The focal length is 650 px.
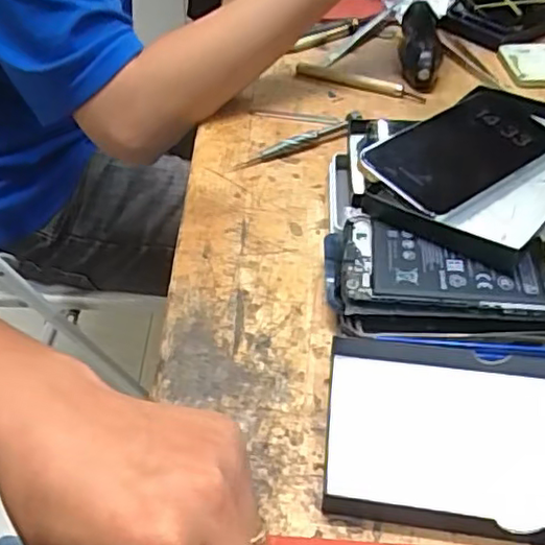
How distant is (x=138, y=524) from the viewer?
0.211 meters

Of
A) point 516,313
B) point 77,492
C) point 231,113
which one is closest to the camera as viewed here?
point 77,492

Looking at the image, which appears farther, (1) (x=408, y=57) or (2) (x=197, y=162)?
(1) (x=408, y=57)

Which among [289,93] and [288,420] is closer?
[288,420]

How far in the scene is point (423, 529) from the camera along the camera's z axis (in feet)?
1.025

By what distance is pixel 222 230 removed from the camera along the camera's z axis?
1.539 feet

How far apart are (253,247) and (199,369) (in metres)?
0.113

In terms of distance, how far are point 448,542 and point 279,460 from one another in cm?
8.7

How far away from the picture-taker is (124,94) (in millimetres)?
549

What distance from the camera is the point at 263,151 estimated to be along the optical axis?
1.770 ft

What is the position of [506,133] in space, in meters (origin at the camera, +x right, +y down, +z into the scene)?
(0.163, -0.097, 0.474)

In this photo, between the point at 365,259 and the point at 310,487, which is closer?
the point at 310,487

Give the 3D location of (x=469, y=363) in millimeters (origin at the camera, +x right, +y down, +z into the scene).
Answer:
(111, 52, 383)

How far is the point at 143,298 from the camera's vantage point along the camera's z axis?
2.714ft

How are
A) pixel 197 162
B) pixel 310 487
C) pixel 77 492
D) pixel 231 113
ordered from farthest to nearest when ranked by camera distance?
pixel 231 113 > pixel 197 162 > pixel 310 487 > pixel 77 492

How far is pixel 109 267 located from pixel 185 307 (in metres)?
0.402

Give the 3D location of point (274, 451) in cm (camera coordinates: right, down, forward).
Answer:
(0.1, 9.4, 34.1)

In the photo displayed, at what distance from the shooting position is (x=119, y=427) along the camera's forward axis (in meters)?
0.250

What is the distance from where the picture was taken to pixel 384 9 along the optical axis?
71.8 centimetres

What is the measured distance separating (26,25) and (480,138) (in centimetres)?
36.2

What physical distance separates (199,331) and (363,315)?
0.099 m

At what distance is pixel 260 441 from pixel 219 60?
0.349 m

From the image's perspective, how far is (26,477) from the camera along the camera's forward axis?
0.768 feet
